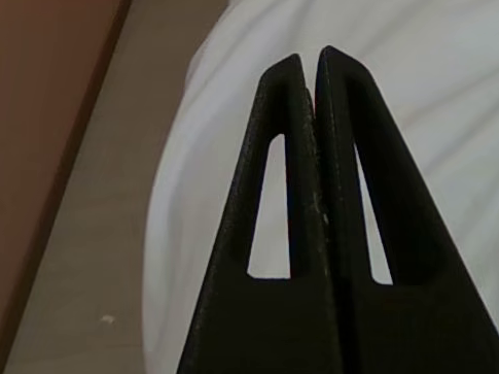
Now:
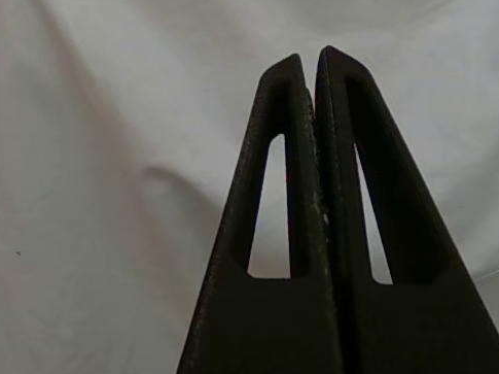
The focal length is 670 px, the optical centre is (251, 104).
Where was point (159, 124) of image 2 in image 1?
out of view
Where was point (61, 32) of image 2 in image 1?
out of view
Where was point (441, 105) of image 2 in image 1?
out of view
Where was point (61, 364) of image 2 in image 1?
out of view
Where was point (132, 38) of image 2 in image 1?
out of view
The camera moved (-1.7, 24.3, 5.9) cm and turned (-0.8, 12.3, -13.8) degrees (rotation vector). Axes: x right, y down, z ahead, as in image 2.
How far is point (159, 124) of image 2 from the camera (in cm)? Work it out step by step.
Same point in image 1: out of view, so can't triangulate
Depth: about 25.9 cm
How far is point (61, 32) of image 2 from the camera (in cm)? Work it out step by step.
Same point in image 1: out of view, so can't triangulate
Depth: about 25.9 cm
